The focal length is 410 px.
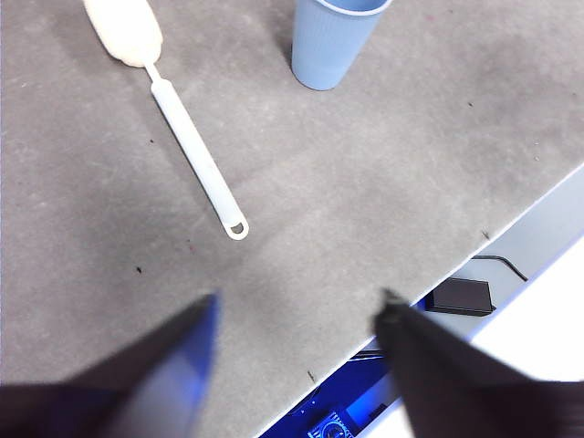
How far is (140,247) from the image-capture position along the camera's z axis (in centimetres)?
33.3

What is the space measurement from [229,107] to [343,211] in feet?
0.496

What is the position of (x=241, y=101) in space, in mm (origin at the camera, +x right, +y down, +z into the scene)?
(-57, -117, 411)

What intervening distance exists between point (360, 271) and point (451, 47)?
1.035 feet

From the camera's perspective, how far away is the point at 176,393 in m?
0.097

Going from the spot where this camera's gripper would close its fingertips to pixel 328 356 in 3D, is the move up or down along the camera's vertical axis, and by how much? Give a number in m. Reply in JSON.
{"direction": "down", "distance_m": 0.082}

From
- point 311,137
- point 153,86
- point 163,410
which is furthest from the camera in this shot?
point 311,137

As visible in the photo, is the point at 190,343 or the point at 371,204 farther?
the point at 371,204

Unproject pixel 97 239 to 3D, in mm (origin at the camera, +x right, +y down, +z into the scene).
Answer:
(-160, 16, 329)

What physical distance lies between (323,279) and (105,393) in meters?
0.291

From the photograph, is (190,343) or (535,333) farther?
(535,333)

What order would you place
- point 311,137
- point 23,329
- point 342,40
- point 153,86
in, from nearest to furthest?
point 23,329 < point 342,40 < point 153,86 < point 311,137

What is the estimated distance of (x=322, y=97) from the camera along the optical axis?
43.4 centimetres

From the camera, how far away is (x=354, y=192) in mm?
395

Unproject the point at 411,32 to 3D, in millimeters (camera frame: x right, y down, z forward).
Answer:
(134, -225, 499)

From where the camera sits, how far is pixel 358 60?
1.525 feet

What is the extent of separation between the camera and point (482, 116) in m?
0.467

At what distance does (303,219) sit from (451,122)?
0.210 m

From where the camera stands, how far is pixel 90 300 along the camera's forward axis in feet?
1.018

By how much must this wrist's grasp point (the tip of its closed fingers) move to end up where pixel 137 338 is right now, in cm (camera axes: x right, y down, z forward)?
(-11.9, 6.0, 17.4)

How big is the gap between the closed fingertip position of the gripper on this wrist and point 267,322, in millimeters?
206

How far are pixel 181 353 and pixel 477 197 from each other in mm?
388

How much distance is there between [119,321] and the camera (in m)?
0.309

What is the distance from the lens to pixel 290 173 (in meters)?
0.389

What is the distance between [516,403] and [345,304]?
0.946 ft

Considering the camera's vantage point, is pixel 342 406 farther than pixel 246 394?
Yes

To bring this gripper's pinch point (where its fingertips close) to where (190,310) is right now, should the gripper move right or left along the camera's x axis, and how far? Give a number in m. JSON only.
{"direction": "left", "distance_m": 0.030}
